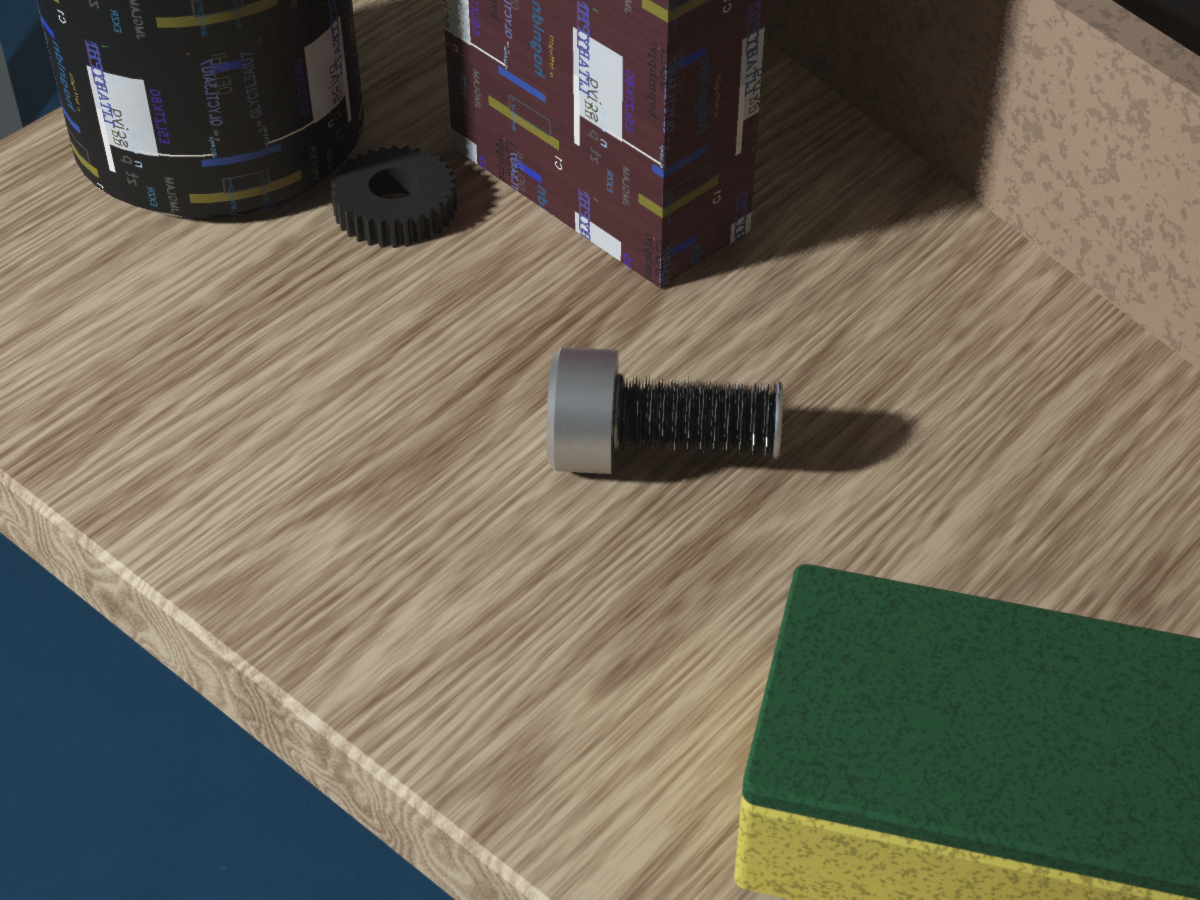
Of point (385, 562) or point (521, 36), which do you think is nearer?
point (385, 562)

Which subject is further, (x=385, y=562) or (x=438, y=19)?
(x=438, y=19)

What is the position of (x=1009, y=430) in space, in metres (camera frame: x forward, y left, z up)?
(0.507, -0.106, 0.005)

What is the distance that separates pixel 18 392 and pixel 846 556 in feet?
0.723

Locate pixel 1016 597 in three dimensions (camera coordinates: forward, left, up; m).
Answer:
(0.468, -0.099, -0.035)

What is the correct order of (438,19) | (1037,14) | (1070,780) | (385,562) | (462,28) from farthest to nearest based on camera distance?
(438,19), (462,28), (1037,14), (385,562), (1070,780)

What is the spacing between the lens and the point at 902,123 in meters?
0.588

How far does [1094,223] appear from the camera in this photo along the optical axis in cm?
53.4

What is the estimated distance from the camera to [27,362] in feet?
1.723

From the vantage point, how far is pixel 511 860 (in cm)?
41.8

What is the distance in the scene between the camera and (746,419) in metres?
0.483

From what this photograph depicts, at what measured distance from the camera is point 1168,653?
0.408 meters

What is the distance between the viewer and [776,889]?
0.407 meters

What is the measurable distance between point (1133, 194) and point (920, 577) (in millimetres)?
124

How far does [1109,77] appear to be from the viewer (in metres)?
0.506

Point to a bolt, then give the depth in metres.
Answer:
[652,415], 0.483 metres

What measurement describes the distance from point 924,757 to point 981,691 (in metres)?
0.021

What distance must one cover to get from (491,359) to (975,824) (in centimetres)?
20.3
